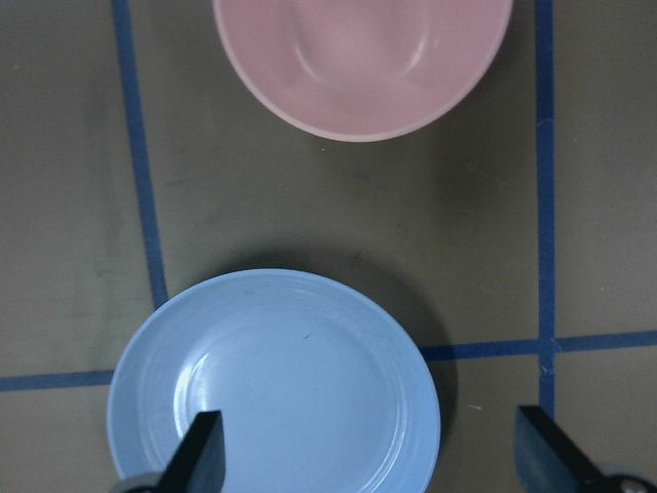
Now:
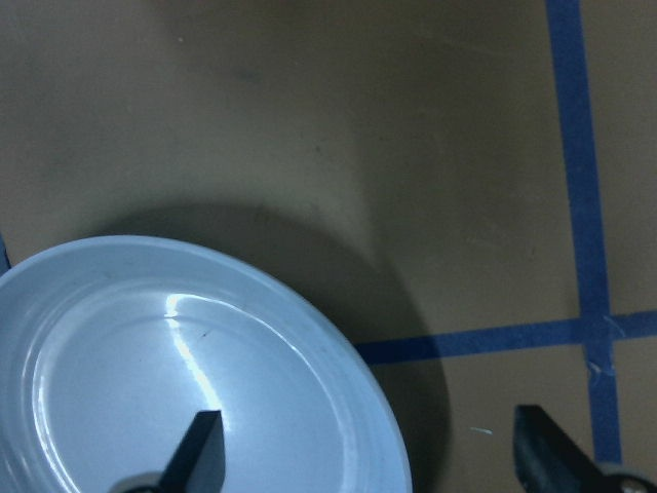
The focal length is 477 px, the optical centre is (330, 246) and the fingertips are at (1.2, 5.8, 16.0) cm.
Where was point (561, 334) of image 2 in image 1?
[526, 348]
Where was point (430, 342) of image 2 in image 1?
[451, 349]
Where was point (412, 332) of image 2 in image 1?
[440, 342]
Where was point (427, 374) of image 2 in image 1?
[446, 369]
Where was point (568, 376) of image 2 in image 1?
[528, 373]
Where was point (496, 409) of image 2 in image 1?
[485, 393]
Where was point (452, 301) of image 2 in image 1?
[466, 325]
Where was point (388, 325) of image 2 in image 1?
[427, 337]
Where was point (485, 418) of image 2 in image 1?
[477, 399]
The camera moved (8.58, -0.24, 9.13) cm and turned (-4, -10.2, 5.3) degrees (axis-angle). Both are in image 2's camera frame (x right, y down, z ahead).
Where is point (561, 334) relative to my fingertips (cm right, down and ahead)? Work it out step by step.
In image 1: (526, 348)
Lens distortion: small
Without the rotation = (526, 348) rotated by (4, 10.2, -5.3) degrees = (639, 298)
Parallax in x = 639 - 561 = 78 px
Pixels from centre = 639 - 330 = 309 px
Depth = (focal length × move right - pixels from centre × move ahead) / parallax = (477 × 8.58 - 309 × 9.13) / 78 = (4092.66 - 2821.17) / 78 = 1271.49 / 78 = 16.3 cm
Right of the camera = (x - centre x) × depth / focal length = (561 - 330) × 16.3 / 477 = 7.9 cm
Down from the camera = (y - centre y) × depth / focal length = (334 - 246) × 16.3 / 477 = 3.0 cm
From the fingertips = (right, down, depth) - fingertips = (7.9, 3.0, 16.3) - (1.2, 5.8, 16.0) = (6.7, -2.8, 0.3) cm
Between the fingers? no
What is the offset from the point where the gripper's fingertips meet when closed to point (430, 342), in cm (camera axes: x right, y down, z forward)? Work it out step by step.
In image 1: (451, 349)
Lens distortion: small
Without the rotation = (451, 349) rotated by (4, 10.2, -5.3) degrees = (553, 304)
Parallax in x = 553 - 430 = 123 px
Pixels from centre = 553 - 330 = 223 px
Depth = (focal length × move right - pixels from centre × move ahead) / parallax = (477 × 8.58 - 223 × 9.13) / 123 = (4092.66 - 2035.99) / 123 = 2056.67 / 123 = 16.7 cm
Right of the camera = (x - centre x) × depth / focal length = (430 - 330) × 16.7 / 477 = 3.5 cm
Down from the camera = (y - centre y) × depth / focal length = (342 - 246) × 16.7 / 477 = 3.4 cm
From the fingertips = (right, down, depth) - fingertips = (3.5, 3.4, 16.7) - (1.2, 5.8, 16.0) = (2.3, -2.4, 0.7) cm
Between the fingers? no
